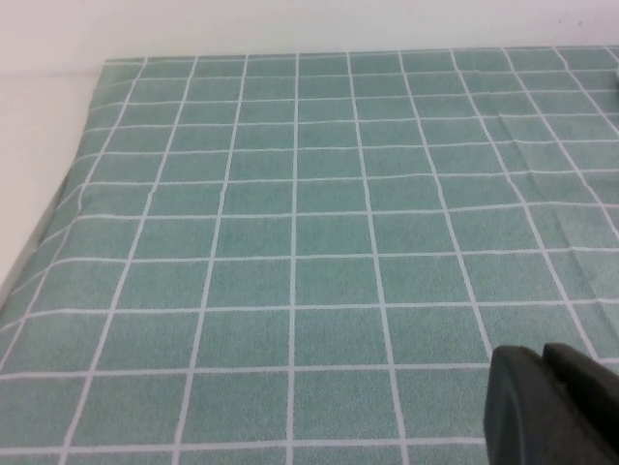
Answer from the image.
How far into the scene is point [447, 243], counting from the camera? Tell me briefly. Point [447, 243] sits about 13.5in away.
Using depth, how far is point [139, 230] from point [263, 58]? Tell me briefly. 10.3in or so.
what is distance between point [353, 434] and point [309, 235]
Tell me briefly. Straight line: 5.3in.
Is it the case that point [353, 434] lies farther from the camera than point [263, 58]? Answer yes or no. no
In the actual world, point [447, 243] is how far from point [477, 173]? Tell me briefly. That's roughly 3.1in.
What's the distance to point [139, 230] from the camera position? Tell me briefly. Point [139, 230] sits about 14.1in away.
